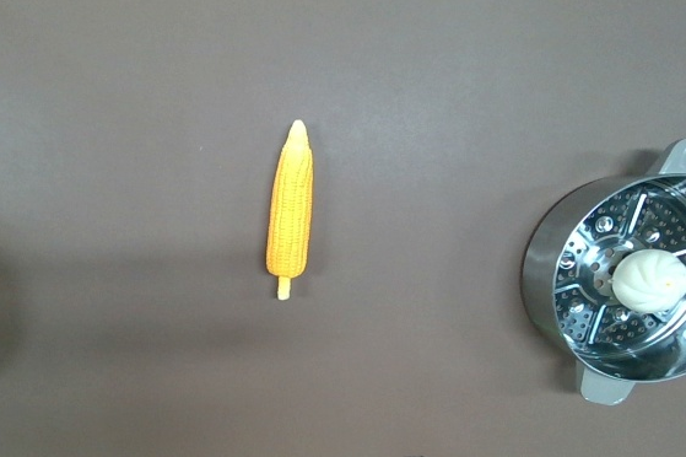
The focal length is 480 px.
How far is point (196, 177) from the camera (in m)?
0.581
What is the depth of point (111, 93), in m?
0.560
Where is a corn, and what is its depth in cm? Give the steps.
Pixel: (290, 215)
Endpoints: (282, 300), (300, 120)
Apparent size = sqrt((300 - 282)**2 + (300 - 120)**2) = 181 px
Actual size ~ 21.5 cm
Depth = focal length * actual size / apparent size = 480 * 21.5 / 181 = 57.0 cm
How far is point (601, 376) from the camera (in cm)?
56.5
